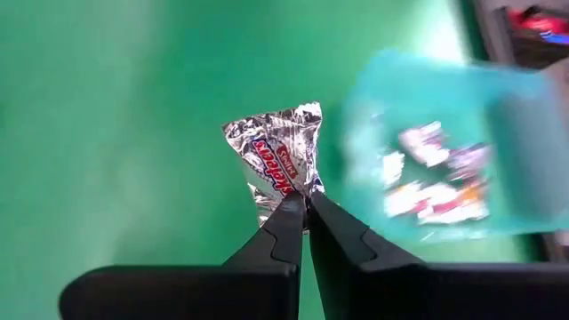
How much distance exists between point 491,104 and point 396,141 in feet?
0.386

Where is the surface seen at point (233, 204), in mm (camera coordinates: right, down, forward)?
(-34, 31, 198)

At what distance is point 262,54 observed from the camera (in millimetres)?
232

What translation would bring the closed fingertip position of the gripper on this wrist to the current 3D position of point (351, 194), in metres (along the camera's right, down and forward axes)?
(0.042, 0.008, 0.116)

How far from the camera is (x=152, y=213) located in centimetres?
18.1

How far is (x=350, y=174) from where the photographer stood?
0.226 metres

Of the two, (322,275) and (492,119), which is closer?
(322,275)

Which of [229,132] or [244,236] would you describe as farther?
[244,236]

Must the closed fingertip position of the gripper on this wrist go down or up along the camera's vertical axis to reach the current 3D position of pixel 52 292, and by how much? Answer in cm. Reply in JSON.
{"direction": "down", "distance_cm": 5.4}

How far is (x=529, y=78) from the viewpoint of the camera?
0.808ft

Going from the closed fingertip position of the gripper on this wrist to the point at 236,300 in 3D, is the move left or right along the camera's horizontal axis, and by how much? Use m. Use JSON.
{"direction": "left", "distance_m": 0.016}

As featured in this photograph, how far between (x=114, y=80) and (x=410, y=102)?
24.0cm

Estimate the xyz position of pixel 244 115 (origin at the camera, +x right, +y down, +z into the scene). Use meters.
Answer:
(-0.029, -0.033, 0.215)

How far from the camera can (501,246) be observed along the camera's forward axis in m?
0.265

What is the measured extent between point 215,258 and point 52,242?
0.092m

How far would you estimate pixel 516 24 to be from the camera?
0.331 meters

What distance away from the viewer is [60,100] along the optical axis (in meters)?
0.179

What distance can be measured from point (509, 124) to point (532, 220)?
0.091 m

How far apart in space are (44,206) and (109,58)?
10.2 centimetres

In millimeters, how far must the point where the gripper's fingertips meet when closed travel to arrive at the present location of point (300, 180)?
11

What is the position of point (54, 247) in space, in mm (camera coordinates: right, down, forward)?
(-129, 49, 161)

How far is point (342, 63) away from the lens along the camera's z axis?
255 mm

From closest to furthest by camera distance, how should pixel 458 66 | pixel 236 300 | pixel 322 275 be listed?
pixel 236 300, pixel 322 275, pixel 458 66

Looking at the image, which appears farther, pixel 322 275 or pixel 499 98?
pixel 499 98

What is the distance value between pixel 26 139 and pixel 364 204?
0.222 metres

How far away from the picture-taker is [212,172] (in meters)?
0.199

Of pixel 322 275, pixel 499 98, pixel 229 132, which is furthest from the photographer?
pixel 499 98
